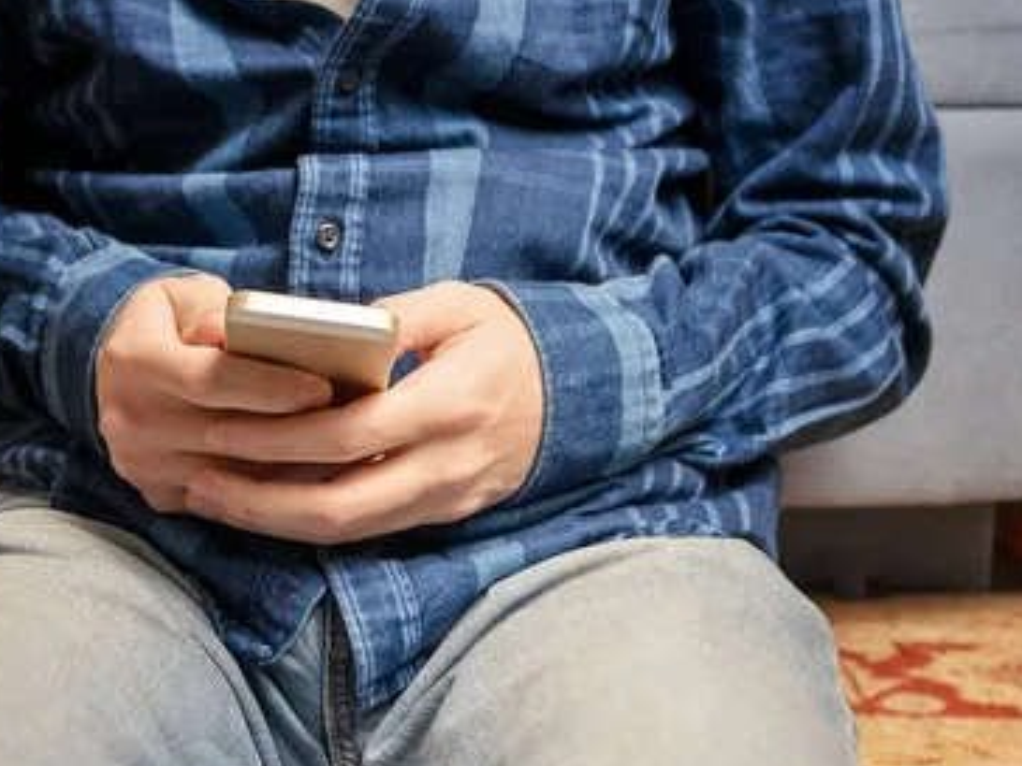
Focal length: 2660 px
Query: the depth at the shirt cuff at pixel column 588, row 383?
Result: 1.138 meters.
